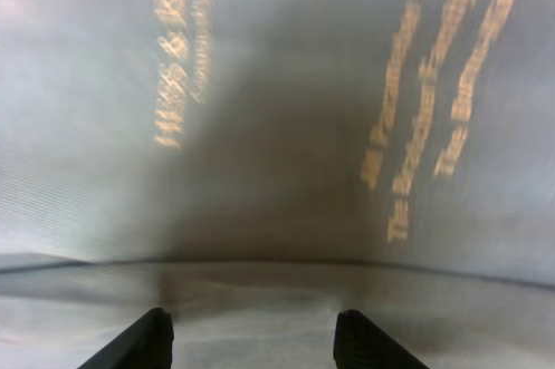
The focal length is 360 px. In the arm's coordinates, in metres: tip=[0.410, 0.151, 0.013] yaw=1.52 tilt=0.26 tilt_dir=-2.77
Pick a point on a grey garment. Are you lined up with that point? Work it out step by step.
Grey garment: pixel (1, 330)
Going straight down, the gripper lands at: (258, 296)
Gap right in the picture ≈ -0.093 m
Gap up in the picture ≈ -0.021 m
Picture right, in the arm's axes = (cos(yaw), sin(yaw)) = (cos(1.52), sin(1.52)) = (0.051, 0.999)
Picture up, in the arm's axes = (-sin(yaw), cos(yaw)) = (-0.999, 0.051)
Move = gap right × picture right + gap up × picture up = -0.093 × (0.051, 0.999) + (-0.021) × (-0.999, 0.051) = (0.016, -0.094) m
Goal = tip + move = (0.410, 0.151) + (0.016, -0.094) = (0.426, 0.057) m
Length of the move = √(0.016² + (-0.094)²) = 0.095 m
Lined up (within 0.02 m)? 0.095 ≥ 0.02, so no
